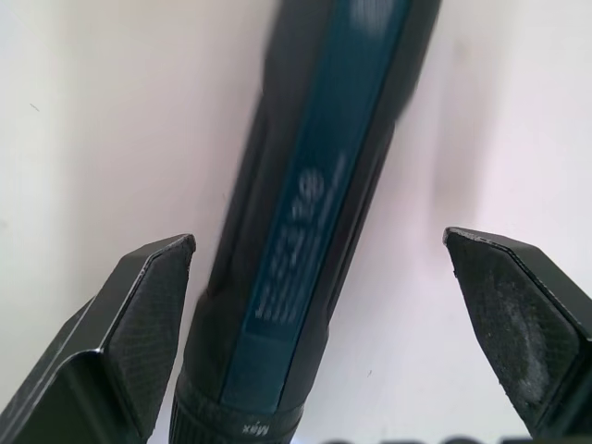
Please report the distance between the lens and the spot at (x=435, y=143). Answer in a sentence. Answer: From the lens, the spot at (x=435, y=143) is about 11.1 cm away.
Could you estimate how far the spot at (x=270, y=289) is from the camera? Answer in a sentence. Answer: The distance between the camera and the spot at (x=270, y=289) comes out to 8.1 cm.
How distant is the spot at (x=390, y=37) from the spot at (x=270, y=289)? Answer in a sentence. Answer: The distance from the spot at (x=270, y=289) to the spot at (x=390, y=37) is 6.0 cm.
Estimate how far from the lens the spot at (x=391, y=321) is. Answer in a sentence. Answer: Seen from the camera, the spot at (x=391, y=321) lies at a depth of 10.1 cm.
